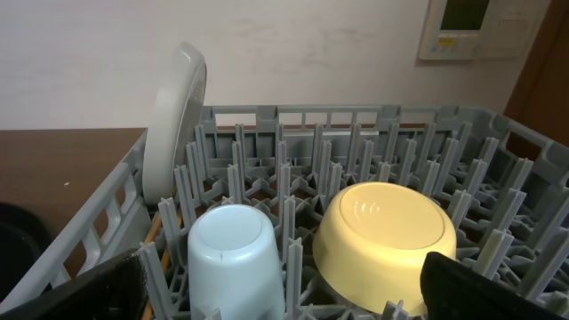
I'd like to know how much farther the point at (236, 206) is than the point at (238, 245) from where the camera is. Approximately 33 millimetres
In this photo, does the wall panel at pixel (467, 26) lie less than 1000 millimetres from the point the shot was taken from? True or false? True
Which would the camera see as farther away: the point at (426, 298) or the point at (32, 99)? The point at (32, 99)
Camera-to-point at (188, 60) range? Approximately 260 millimetres
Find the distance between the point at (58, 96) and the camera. Approximately 564 millimetres
